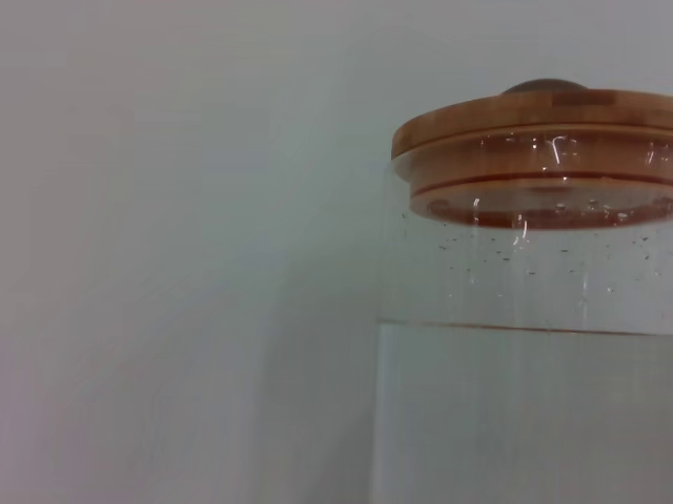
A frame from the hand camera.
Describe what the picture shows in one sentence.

A clear container with a wooden lid, partly filled with clear liquid and with droplets near its top, stands against a plain pale background.

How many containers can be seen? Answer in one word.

One

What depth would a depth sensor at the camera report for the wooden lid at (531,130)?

Roughly 24.1 centimetres

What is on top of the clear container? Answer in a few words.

A round wooden lid

